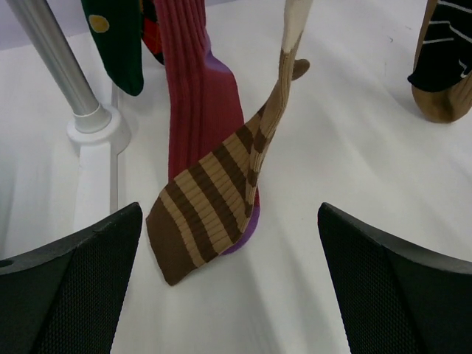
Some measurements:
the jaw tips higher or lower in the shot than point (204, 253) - higher
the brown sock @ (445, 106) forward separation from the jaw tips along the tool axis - 5.8 inches
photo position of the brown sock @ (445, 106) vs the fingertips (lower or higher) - higher
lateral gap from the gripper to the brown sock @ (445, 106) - 8.1 inches to the right
